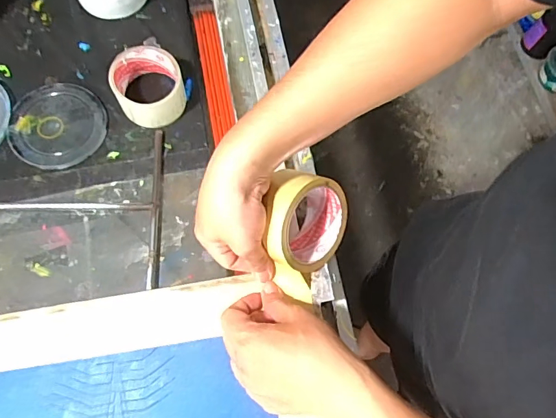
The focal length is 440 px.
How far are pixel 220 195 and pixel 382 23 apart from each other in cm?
17.9

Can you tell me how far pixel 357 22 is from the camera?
12.27 inches

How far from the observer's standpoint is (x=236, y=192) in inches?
14.61

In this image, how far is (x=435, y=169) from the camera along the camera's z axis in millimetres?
1484

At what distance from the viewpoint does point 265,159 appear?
0.36 m

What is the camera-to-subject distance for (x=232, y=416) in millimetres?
417

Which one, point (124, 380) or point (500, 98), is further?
point (500, 98)

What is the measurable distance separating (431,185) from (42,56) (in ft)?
3.97

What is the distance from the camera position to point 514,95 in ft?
5.08

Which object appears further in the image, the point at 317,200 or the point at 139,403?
the point at 317,200

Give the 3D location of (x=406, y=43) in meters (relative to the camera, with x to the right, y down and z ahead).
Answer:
(0.090, -0.115, 0.309)

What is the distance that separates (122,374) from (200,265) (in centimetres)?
14.2

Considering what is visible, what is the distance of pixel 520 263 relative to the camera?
28.4 cm

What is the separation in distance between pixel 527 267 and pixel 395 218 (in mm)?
1152

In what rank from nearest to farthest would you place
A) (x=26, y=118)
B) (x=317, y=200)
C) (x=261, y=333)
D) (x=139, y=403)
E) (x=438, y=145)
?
1. (x=261, y=333)
2. (x=139, y=403)
3. (x=317, y=200)
4. (x=26, y=118)
5. (x=438, y=145)

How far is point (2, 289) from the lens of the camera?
49.3 cm

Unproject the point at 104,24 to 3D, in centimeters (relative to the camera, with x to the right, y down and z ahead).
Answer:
(-24.0, -25.4, 61.1)

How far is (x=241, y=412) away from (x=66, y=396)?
0.548ft

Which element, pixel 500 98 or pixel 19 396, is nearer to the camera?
pixel 19 396

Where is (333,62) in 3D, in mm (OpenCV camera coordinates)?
(40, -106, 320)

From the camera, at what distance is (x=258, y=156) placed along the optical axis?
356 mm

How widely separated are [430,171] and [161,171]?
3.745 feet

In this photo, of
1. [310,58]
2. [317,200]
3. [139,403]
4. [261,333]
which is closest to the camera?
[310,58]
